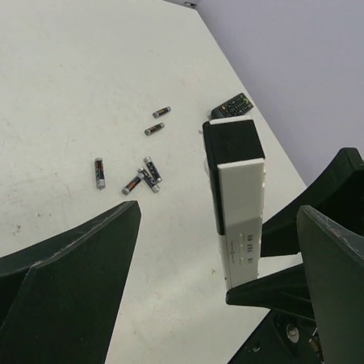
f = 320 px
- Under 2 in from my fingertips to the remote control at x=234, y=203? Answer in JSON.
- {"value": true}
